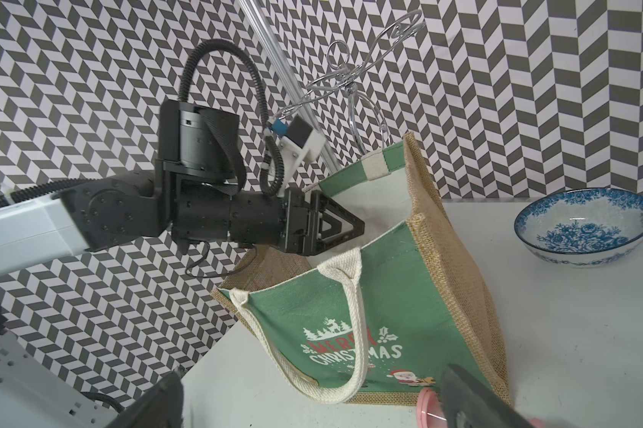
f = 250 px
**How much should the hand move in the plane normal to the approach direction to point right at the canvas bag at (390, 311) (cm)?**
Right 8.3 centimeters, then down 6.9 centimeters

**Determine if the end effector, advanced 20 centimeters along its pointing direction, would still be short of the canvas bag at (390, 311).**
No

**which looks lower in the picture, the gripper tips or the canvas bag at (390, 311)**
The gripper tips

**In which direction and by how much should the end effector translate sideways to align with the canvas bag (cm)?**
Right 8.3 centimeters

